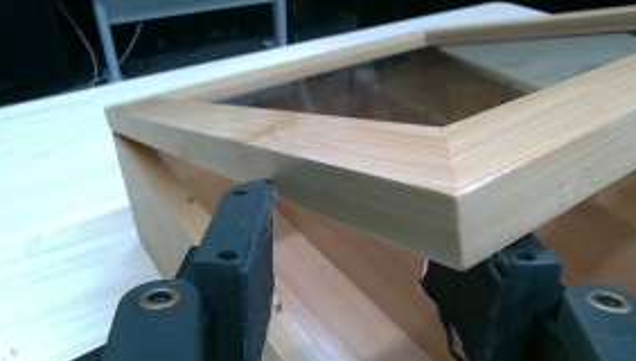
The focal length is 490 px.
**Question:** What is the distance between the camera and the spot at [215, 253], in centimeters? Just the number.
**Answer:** 7.7

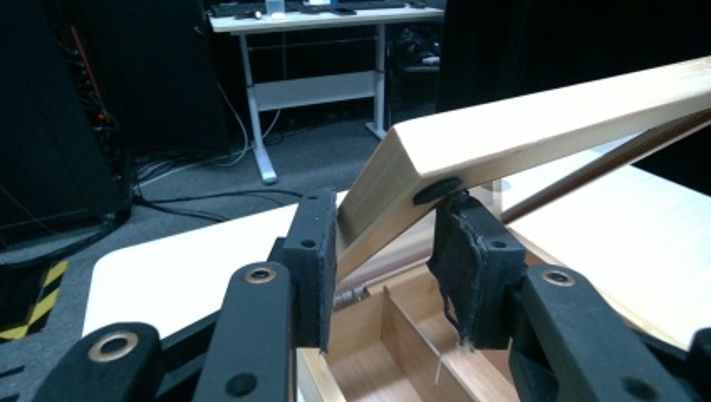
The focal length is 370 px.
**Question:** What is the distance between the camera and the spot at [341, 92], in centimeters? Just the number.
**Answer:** 215.1

